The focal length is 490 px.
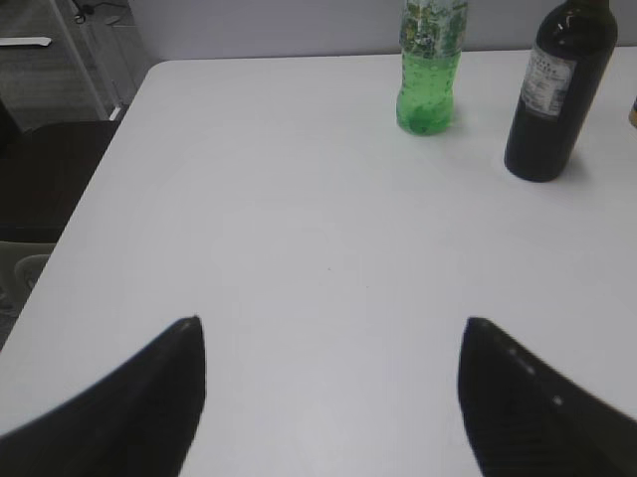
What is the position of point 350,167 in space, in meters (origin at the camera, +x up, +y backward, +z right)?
(0.058, -0.502, 0.030)

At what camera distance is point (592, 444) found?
6.9cm

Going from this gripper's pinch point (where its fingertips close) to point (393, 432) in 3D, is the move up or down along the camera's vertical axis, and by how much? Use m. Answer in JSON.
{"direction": "down", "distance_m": 0.104}

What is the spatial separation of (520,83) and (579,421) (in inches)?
22.87

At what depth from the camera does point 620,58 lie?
0.612 m

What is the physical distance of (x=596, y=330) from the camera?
0.364 meters

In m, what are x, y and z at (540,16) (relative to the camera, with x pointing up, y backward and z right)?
(0.259, -0.614, 0.273)

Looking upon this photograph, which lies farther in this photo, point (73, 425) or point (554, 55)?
point (554, 55)

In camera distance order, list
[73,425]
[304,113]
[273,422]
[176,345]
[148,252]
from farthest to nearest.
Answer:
[304,113] → [148,252] → [273,422] → [176,345] → [73,425]

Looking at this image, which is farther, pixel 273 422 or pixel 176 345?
pixel 273 422

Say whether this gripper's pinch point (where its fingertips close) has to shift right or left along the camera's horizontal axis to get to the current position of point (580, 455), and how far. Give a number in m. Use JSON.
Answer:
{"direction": "right", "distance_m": 0.034}

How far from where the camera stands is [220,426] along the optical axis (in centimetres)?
33.0

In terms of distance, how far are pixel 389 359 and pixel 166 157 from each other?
0.324 m

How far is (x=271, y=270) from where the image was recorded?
1.366 feet

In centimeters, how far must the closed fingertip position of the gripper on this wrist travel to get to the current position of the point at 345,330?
25.9

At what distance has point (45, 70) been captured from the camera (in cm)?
179.1

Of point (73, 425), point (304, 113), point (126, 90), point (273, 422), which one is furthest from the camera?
point (126, 90)

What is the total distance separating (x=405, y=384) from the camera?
1.125 feet

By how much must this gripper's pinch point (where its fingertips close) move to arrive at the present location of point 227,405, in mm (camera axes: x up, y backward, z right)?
(-93, -219, -67)

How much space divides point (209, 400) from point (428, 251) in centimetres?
21.2

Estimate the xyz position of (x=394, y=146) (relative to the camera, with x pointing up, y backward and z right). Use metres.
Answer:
(0.083, -0.520, 0.078)

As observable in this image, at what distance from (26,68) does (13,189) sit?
4.244 feet

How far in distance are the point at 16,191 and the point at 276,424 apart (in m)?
0.668

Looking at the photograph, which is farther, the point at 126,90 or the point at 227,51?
the point at 126,90

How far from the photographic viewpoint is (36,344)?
0.381m

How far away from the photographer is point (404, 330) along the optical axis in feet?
1.218

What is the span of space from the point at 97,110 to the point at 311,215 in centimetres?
122.7
